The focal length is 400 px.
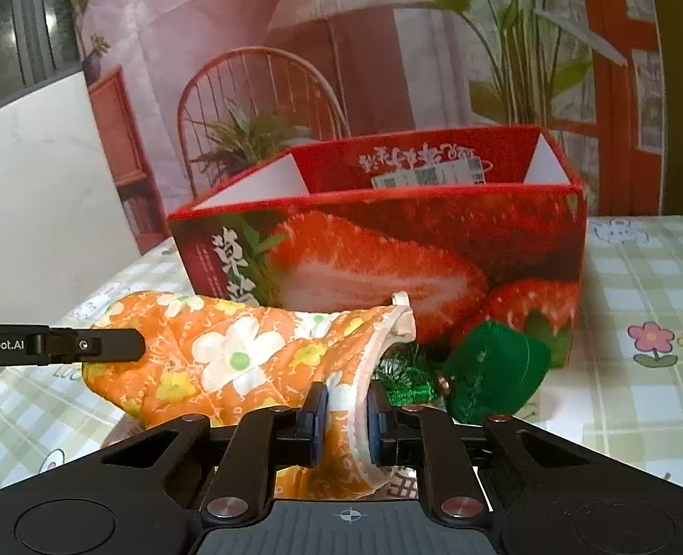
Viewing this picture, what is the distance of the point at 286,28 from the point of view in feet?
1.89

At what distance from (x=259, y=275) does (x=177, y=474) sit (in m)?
0.24

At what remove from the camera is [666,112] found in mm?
384

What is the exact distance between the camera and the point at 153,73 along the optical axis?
2.425 feet

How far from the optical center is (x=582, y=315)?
283 mm

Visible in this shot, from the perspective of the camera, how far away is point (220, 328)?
0.18 metres

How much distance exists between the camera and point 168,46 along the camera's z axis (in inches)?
27.02

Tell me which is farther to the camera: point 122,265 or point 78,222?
point 122,265

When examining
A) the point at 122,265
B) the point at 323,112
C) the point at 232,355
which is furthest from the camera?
the point at 122,265

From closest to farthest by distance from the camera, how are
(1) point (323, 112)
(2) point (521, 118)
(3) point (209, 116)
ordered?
1. (2) point (521, 118)
2. (1) point (323, 112)
3. (3) point (209, 116)

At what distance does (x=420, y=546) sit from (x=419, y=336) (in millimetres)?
229

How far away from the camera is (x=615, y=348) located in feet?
0.79

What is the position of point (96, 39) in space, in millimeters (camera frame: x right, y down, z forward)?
(-633, -625, 749)

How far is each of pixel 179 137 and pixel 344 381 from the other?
2.768 feet

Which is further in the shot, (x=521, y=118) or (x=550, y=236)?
(x=521, y=118)

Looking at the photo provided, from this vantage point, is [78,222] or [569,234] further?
[78,222]

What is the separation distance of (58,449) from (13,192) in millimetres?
1027

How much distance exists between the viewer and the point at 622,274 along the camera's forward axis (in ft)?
1.04

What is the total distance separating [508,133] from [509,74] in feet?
0.58

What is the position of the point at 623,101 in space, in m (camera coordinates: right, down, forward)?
(0.387, -0.251, 0.411)

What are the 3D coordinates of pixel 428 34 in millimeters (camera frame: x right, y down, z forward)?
(125, -356, 496)

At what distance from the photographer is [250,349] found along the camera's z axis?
0.17 m

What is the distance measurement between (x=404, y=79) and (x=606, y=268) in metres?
0.40
